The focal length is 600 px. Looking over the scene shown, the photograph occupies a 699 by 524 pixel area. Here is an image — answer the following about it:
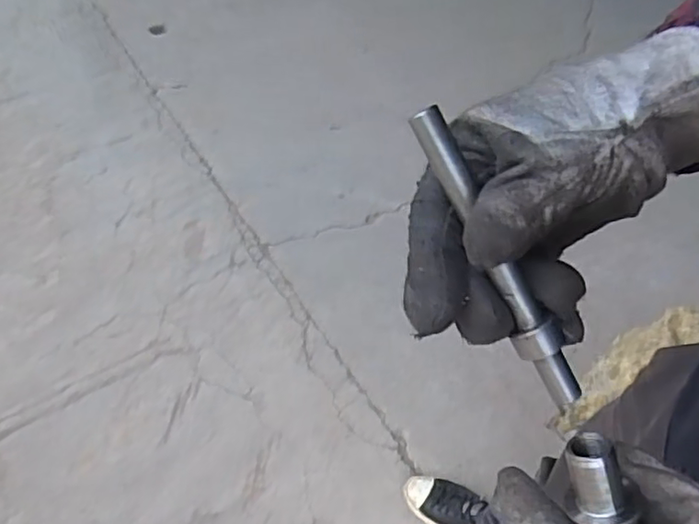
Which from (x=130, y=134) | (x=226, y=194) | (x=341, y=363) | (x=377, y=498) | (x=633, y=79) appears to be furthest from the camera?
(x=130, y=134)

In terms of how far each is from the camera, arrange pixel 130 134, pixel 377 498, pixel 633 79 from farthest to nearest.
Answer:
pixel 130 134, pixel 377 498, pixel 633 79

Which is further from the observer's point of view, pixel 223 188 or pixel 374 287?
pixel 223 188

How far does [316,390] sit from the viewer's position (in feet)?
5.024

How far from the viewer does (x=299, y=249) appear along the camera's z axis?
1902 millimetres

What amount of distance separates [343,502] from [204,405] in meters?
0.435

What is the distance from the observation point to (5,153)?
2.291 meters

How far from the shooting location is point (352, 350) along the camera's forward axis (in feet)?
5.276

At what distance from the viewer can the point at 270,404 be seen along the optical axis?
1513 millimetres

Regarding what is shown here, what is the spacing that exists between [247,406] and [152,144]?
120.7 centimetres

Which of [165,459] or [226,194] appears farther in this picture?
[226,194]

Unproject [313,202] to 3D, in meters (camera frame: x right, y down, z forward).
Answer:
(-0.124, -0.203, 2.058)

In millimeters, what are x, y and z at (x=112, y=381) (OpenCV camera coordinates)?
(-625, 314, 1586)

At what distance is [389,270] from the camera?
1.823 metres

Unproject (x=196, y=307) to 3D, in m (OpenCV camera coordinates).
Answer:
(-0.439, 0.131, 1.723)

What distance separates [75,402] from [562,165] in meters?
1.585

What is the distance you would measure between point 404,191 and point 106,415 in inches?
46.84

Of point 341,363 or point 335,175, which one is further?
point 335,175

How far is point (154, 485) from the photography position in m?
1.397

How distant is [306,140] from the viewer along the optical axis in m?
2.404

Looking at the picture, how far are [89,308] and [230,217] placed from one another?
51.9cm

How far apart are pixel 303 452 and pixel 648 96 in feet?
4.262

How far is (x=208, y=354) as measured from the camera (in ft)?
5.308
